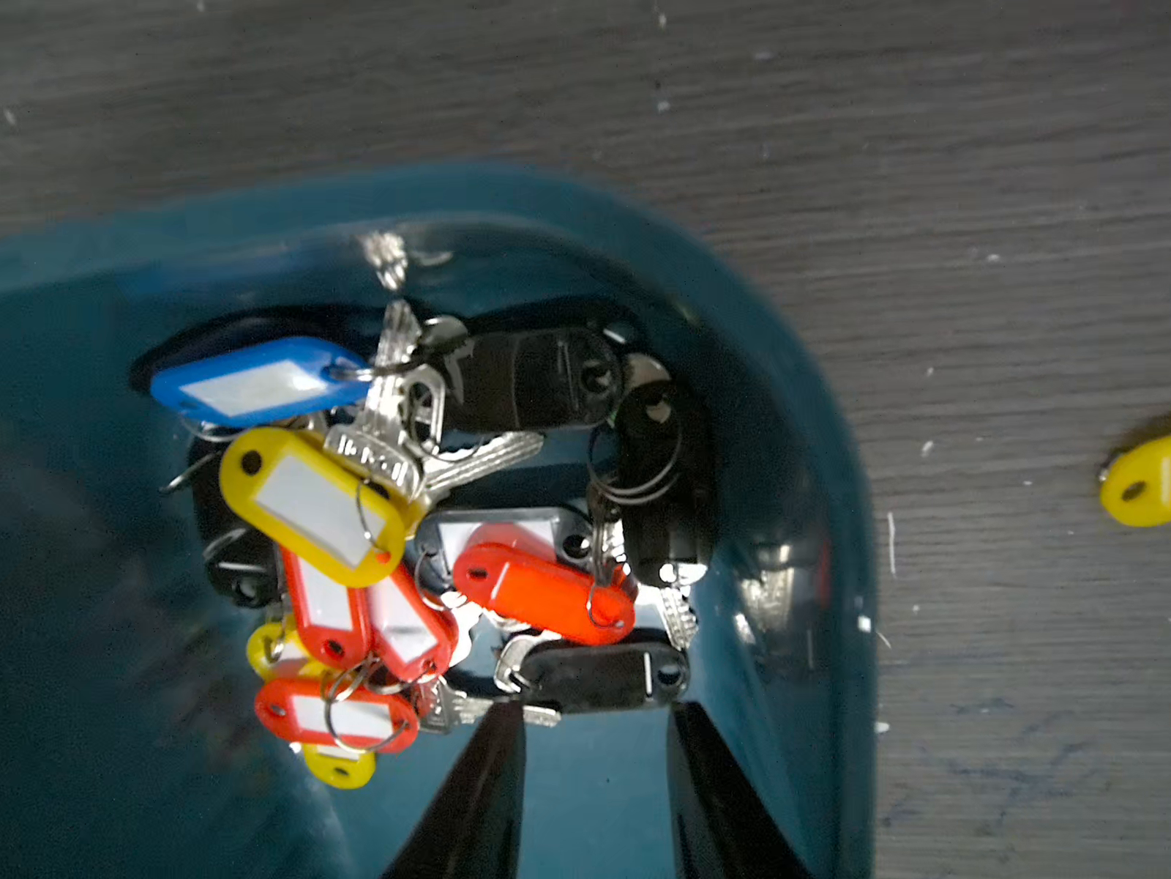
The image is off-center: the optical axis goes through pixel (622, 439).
### Give the 3D coordinates of the blue tag relative to the camera origin, in inches, with the axis convention x right, y down, z forward.
(-2.9, -0.5, 4.1)

### What is the position of the yellow-tagged key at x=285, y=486 in inches, measured from the camera along the axes x right, y down, z forward?
(-3.0, 0.4, 4.5)

